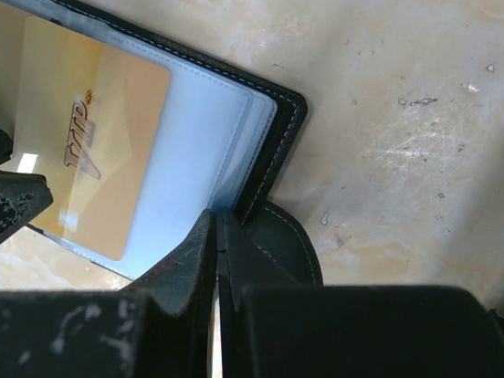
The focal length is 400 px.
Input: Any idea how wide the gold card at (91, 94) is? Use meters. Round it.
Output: Roughly 0.06 m
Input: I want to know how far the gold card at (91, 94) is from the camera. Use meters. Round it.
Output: Roughly 0.14 m
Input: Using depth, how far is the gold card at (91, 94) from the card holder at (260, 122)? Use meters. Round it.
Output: Roughly 0.06 m
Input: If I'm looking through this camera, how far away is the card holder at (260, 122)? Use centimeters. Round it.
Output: Roughly 13 cm
